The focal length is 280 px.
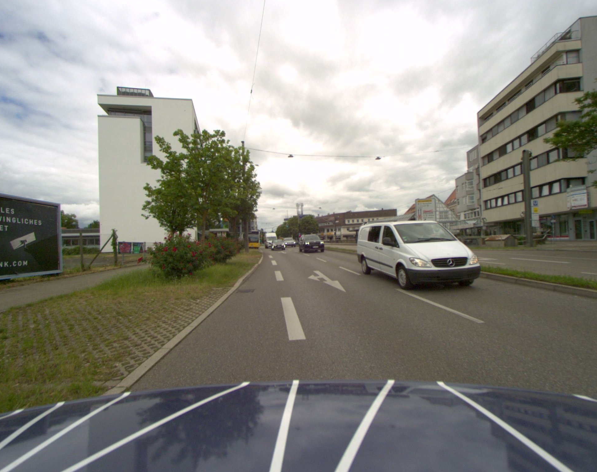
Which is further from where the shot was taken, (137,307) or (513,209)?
(513,209)

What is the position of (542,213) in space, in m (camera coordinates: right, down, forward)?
(30.77, -2.80, 35.85)

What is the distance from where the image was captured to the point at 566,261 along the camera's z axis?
1468 cm

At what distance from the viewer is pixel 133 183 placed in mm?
42695

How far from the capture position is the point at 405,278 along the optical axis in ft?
25.0

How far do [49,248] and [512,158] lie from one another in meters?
52.3

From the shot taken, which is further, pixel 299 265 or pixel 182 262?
pixel 299 265

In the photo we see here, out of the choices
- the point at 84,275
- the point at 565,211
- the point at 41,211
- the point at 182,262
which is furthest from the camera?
the point at 565,211

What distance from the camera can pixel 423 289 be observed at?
812 centimetres

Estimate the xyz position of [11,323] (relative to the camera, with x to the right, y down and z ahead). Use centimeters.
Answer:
(-591, 180, 572)

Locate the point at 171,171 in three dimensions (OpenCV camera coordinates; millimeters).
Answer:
(-5320, -2694, 11774)

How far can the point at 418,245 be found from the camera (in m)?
8.28

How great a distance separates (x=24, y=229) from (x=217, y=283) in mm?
7229

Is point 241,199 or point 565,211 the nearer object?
point 241,199

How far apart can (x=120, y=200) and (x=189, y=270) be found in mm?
40764

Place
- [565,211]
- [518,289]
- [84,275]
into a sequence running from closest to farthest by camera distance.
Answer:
[518,289]
[84,275]
[565,211]

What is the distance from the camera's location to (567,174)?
3242cm

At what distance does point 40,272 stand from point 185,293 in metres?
6.92

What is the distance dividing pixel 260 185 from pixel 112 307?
63.7ft

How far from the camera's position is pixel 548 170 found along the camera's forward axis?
3471cm

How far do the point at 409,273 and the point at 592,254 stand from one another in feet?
57.1

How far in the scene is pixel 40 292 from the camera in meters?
9.10

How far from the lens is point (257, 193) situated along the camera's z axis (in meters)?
23.7
